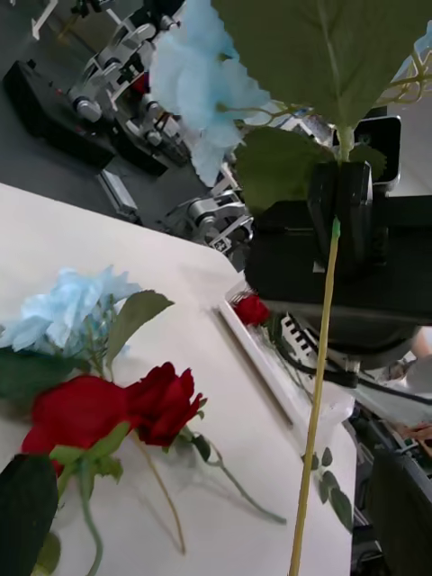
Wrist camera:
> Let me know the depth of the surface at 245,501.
0.456 m
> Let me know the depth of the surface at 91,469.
0.267 m
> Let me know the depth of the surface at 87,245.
0.551 m
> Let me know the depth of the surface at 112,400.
0.289 m
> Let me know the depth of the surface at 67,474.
0.262 m
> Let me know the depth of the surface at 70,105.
2.648 m
